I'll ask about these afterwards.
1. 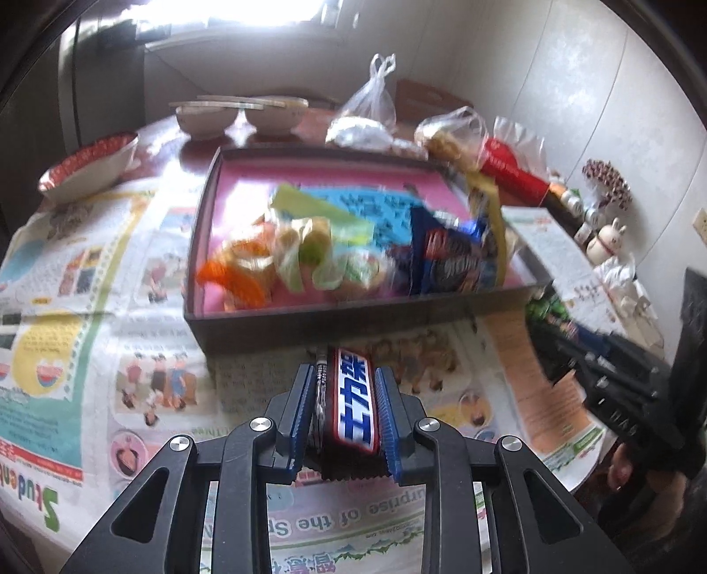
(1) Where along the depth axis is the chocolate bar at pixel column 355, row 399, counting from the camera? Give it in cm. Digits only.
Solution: 10.3
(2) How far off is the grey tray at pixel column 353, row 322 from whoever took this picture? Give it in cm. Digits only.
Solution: 15.4
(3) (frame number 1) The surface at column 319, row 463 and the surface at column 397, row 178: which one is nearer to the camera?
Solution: surface at column 319, row 463
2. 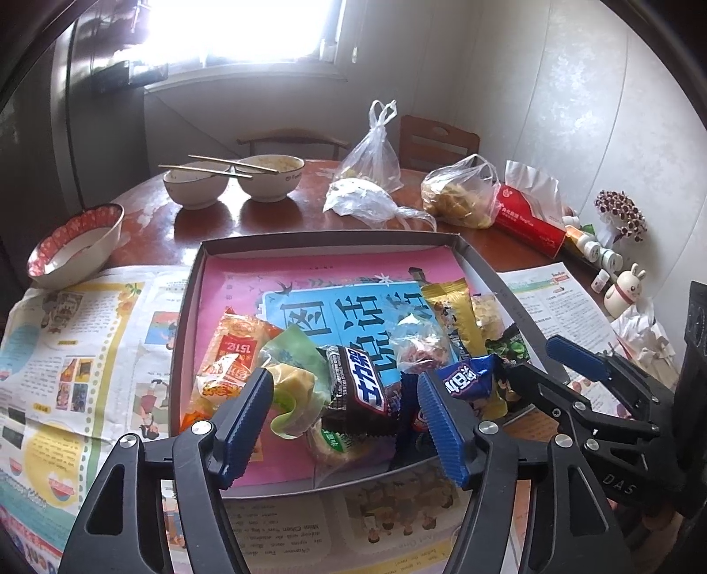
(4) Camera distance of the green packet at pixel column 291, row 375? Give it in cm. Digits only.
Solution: 14.6
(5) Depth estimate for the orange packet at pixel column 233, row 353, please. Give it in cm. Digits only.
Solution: 16.4
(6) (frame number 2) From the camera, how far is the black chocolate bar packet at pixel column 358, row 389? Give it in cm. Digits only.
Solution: 14.0
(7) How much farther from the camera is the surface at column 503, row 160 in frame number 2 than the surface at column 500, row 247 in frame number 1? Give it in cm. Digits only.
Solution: 74.2
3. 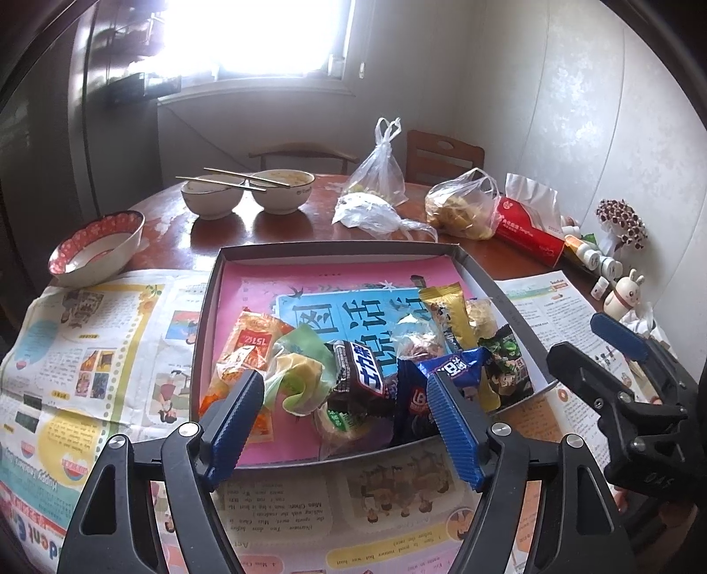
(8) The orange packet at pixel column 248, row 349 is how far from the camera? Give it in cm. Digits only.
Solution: 18.6
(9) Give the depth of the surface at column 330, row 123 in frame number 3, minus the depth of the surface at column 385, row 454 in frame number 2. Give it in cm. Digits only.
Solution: 92.4
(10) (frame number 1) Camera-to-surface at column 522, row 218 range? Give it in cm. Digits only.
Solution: 37.8
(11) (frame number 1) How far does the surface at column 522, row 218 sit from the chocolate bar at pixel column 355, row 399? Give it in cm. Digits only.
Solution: 43.9
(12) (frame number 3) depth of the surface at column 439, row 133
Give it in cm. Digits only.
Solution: 118.5
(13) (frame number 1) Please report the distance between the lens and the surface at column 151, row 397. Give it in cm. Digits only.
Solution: 11.7
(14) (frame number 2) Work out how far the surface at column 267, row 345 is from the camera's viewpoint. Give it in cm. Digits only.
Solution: 17.8
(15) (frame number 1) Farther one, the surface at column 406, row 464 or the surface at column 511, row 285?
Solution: surface at column 511, row 285
